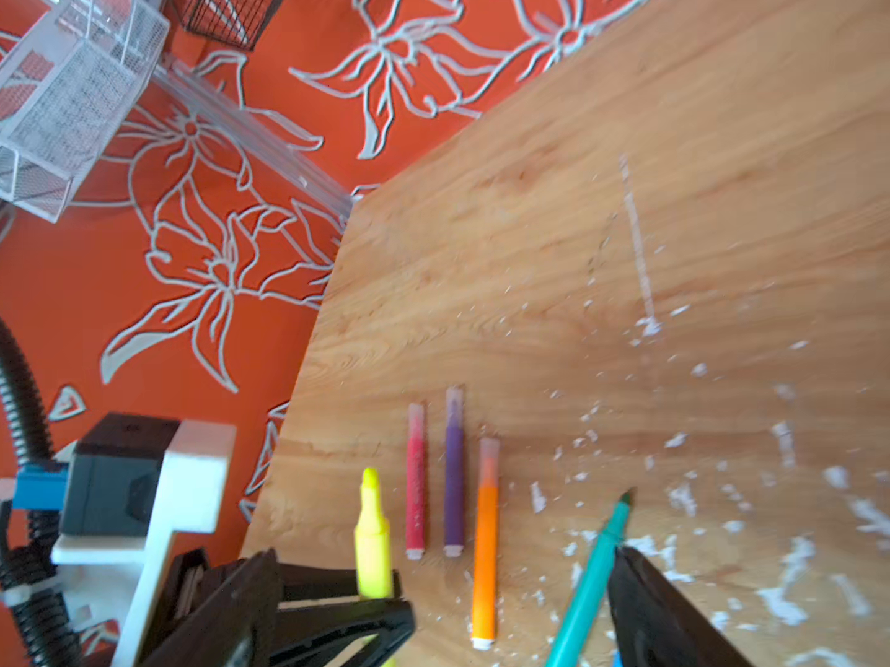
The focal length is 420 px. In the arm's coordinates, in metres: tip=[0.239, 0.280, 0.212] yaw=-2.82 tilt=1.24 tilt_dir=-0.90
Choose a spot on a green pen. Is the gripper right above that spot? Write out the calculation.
Green pen: at (593, 585)
Spot straight below the gripper: (730, 622)
Error right in the image ≈ -0.064 m
Error up in the image ≈ 0.019 m
Image right, in the arm's axes = (cos(yaw), sin(yaw)) = (cos(-2.82), sin(-2.82)) = (-0.949, -0.316)
Image up, in the arm's axes = (-sin(yaw), cos(yaw)) = (0.316, -0.949)
Move = error right * image right + error up * image up = -0.064 * (-0.949, -0.316) + 0.019 * (0.316, -0.949) = (0.067, 0.002) m
New position = tip + move = (0.239, 0.280) + (0.067, 0.002) = (0.306, 0.282) m
Length of the move = sqrt(0.067^2 + 0.002^2) = 0.067 m
Lined up (within 0.02 m)? 0.067 >= 0.02, so no
